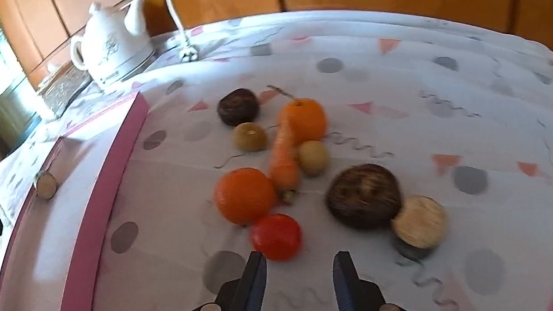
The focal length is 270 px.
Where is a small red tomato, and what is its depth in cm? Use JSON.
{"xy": [276, 236], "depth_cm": 15.0}
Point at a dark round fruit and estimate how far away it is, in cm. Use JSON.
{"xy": [240, 107], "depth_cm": 23.8}
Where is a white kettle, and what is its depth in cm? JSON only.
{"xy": [113, 46], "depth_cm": 36.5}
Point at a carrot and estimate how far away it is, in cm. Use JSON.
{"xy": [283, 171], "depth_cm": 18.0}
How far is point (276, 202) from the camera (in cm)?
18.8
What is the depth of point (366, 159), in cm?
19.9
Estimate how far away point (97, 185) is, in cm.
18.8
